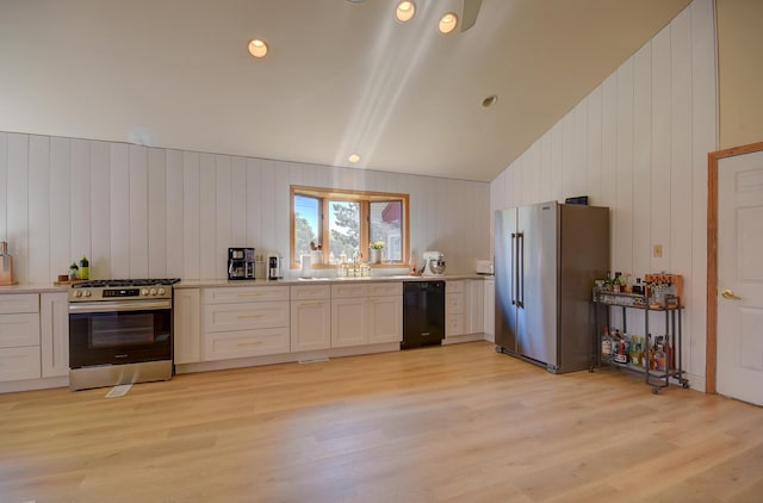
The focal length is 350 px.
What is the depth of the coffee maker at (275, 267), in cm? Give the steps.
Endpoints: (275, 254), (274, 280)
True span ≈ 30.4 cm
Span in pixels = √((275 − 274)² + (280 − 254)²) = 26 px
Distance from the camera = focal length × true span / span in pixels = 350 × 30.4 / 26 = 409.2 cm
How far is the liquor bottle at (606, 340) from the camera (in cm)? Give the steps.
Endpoints: (606, 326), (606, 359)
True span ≈ 34.5 cm
Span in pixels = 359 − 326 = 33 px
Distance from the camera = focal length × true span / span in pixels = 350 × 34.5 / 33 = 365.9 cm
